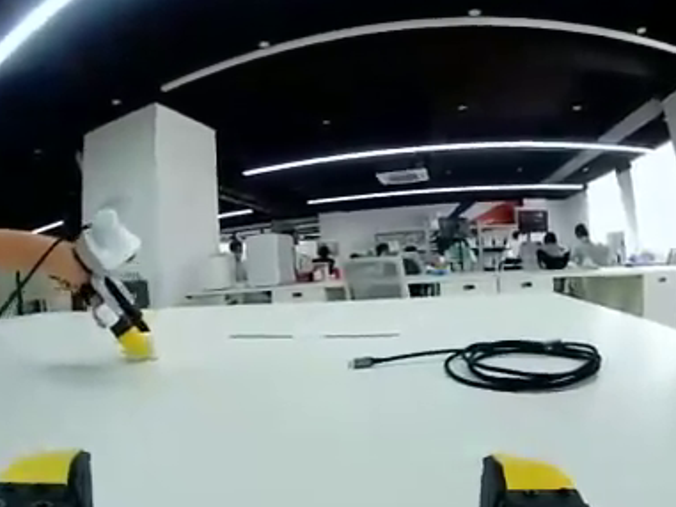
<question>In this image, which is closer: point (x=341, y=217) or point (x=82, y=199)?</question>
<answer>point (x=82, y=199)</answer>
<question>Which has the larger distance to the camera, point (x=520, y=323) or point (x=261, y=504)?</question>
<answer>point (x=520, y=323)</answer>
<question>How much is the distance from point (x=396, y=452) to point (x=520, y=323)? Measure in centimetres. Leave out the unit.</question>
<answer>50.0</answer>
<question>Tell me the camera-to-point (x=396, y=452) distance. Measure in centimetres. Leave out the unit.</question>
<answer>20.0</answer>
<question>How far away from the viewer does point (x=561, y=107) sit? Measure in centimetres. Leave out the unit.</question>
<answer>396.9</answer>
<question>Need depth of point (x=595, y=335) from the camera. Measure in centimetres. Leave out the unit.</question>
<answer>44.2</answer>
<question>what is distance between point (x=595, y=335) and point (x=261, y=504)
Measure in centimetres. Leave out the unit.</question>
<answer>50.8</answer>
